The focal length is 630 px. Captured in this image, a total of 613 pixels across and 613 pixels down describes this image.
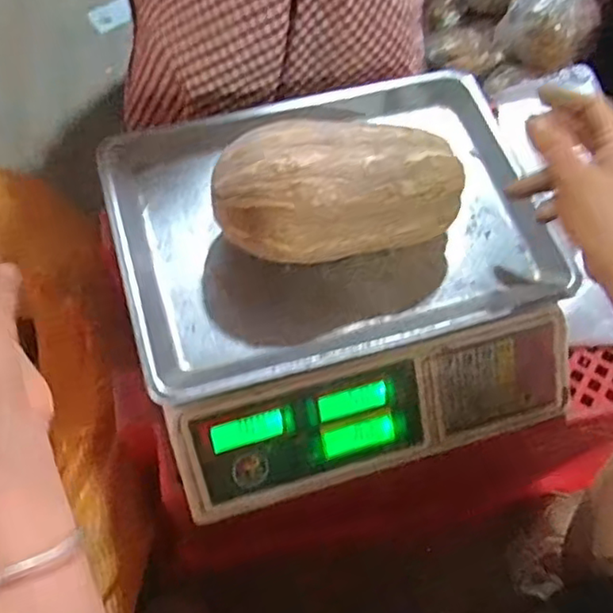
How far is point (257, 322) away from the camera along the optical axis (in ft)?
1.59

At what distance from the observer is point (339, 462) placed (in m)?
0.51

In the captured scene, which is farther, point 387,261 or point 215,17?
point 215,17

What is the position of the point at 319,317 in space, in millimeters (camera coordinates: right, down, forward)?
(10, 9, 485)

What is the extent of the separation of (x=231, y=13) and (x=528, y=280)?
1.251 feet

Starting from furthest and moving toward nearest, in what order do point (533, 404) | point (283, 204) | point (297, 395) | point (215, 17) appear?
1. point (215, 17)
2. point (533, 404)
3. point (297, 395)
4. point (283, 204)

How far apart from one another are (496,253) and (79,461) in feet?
1.38

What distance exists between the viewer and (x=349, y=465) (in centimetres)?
51.8

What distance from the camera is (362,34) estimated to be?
0.66m

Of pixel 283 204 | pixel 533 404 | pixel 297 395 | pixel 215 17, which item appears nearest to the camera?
pixel 283 204

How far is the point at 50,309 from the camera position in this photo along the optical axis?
2.171 ft

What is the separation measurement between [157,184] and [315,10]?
0.26m

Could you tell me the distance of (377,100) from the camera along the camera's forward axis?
58.5 centimetres

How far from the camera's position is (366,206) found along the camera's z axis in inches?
17.44

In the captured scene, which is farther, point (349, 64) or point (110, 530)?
point (349, 64)

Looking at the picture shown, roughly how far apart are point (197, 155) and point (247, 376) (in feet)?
0.72

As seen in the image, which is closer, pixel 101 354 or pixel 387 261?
pixel 387 261

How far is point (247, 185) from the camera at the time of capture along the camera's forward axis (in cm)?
42.4

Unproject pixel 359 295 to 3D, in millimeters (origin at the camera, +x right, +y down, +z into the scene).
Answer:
(41, -8, 494)

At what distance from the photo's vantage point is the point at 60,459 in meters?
0.58

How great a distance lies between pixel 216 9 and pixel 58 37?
762 mm

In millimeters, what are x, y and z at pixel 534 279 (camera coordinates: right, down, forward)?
(180, -21, 501)

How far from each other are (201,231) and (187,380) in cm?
13.6
